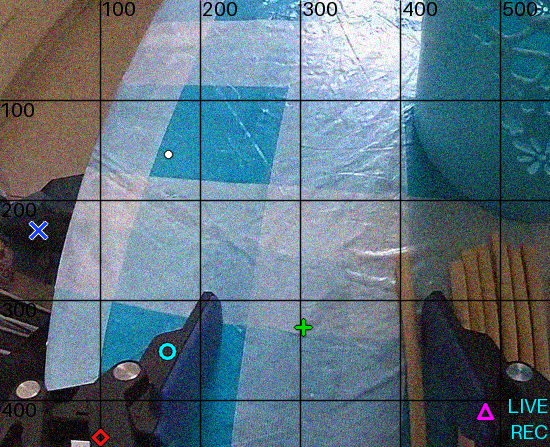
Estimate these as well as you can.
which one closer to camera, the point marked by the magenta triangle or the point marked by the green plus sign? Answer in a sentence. The nearer one is the point marked by the magenta triangle.
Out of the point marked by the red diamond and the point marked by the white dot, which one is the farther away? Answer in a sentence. It's the point marked by the white dot.
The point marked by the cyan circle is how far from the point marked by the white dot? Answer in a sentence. I'd say 0.098 m.
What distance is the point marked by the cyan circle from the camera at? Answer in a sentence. The depth is 0.089 m.
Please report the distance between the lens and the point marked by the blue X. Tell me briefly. Roughly 0.444 m.
